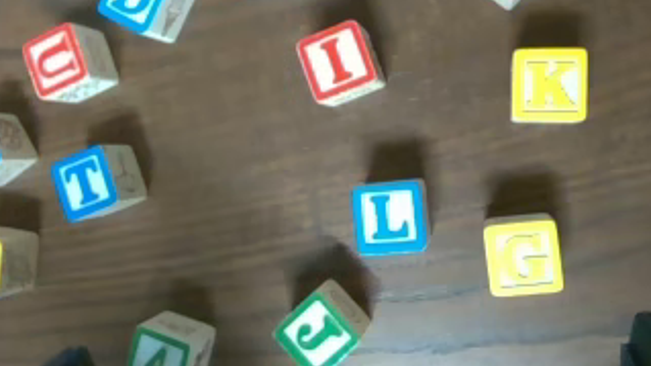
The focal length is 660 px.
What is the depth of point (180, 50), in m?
0.345
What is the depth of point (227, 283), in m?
0.338
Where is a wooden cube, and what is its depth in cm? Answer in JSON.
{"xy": [170, 358], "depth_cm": 31.2}
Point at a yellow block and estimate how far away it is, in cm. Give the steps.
Pixel: (549, 70)
Endpoints: (513, 85), (586, 85)
Size in pixels = 586 - 513 = 73 px
True size: about 3.0 cm
Depth = focal length * true size / size in pixels = 660 * 3.0 / 73 = 27.1 cm
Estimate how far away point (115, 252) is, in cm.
35.1
